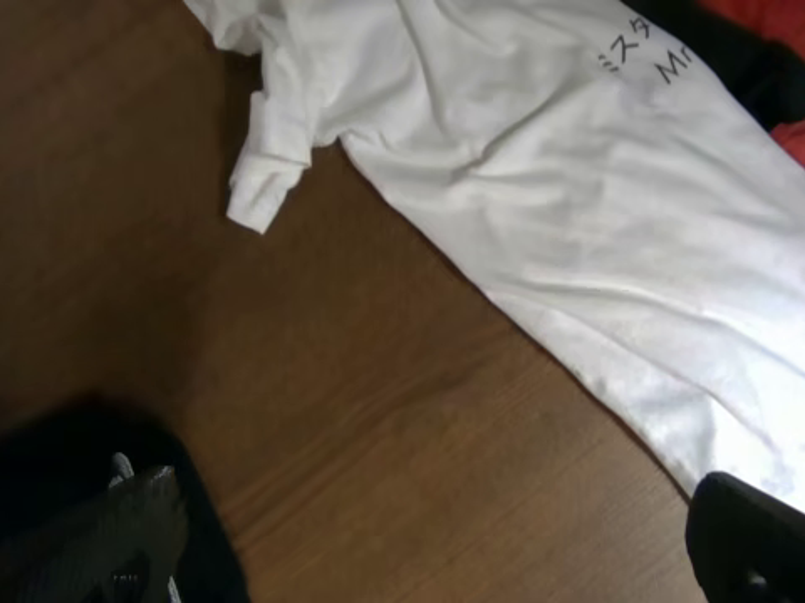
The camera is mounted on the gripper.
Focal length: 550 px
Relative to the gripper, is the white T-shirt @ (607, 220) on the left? no
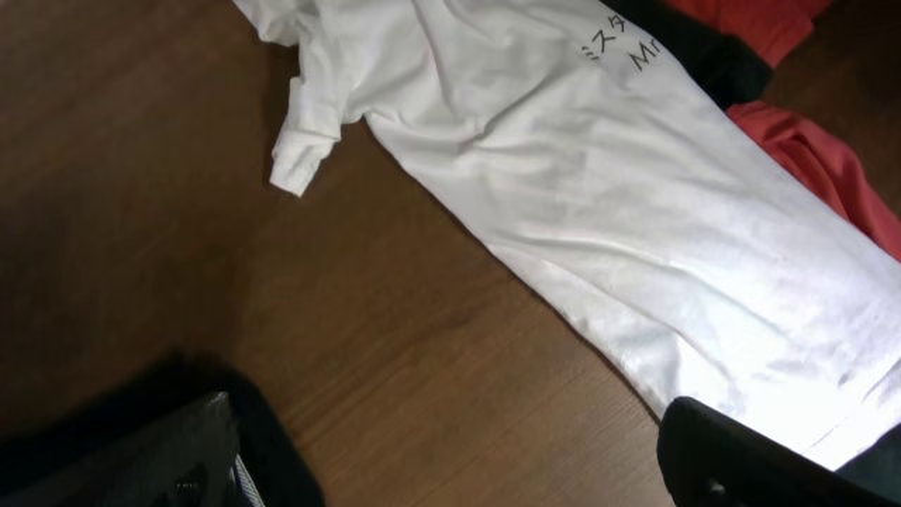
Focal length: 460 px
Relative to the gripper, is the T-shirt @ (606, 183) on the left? no
